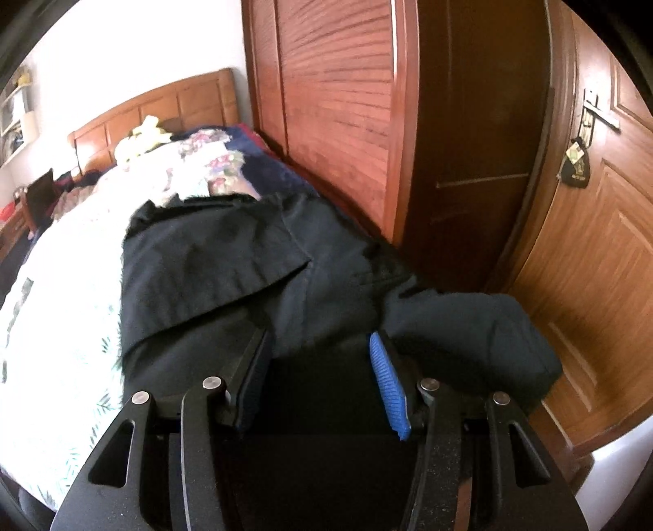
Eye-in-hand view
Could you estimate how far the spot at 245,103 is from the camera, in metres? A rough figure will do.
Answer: Roughly 1.58m.
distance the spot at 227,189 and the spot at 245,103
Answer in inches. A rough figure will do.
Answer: Roughly 59in.
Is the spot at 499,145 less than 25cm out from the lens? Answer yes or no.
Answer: No.
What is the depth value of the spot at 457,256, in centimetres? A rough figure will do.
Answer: Roughly 60cm.
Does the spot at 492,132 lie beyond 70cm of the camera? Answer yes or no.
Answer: No.
